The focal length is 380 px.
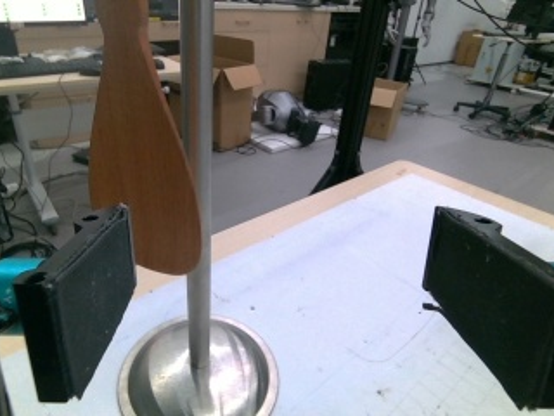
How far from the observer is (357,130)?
1.605 metres

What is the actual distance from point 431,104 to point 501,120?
24.99 inches

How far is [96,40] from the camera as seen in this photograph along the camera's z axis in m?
2.113

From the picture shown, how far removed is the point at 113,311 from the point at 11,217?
1876mm

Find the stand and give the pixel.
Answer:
[196,174]

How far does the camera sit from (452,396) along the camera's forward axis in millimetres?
367

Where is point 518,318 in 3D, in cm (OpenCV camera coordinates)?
(4.4, 2.0, 7.3)

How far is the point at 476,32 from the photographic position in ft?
18.299

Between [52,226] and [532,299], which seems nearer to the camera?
[532,299]

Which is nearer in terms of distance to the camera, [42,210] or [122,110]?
[122,110]

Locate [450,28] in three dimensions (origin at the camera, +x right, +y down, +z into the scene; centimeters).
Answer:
(241.1, -250.5, 545.6)

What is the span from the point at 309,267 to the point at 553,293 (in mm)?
446

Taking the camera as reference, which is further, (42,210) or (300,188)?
(300,188)

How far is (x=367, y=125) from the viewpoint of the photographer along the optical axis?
287.4 cm

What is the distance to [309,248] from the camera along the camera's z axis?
0.546m

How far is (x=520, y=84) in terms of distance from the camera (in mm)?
4703

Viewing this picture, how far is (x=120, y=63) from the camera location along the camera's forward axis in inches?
6.14

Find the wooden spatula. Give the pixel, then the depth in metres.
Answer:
(135,148), 0.173 metres

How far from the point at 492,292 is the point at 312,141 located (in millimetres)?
2621
